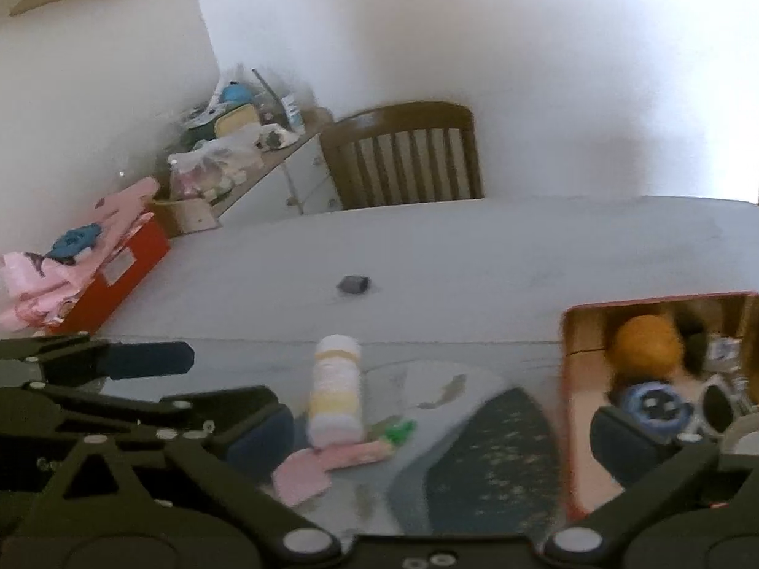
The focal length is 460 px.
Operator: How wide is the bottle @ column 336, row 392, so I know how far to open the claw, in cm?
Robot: 4.1 cm
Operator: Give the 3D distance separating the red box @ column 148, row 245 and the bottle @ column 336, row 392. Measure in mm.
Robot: 650 mm
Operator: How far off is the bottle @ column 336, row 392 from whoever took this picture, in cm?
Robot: 36.3 cm
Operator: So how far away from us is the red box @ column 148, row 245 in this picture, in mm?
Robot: 752 mm
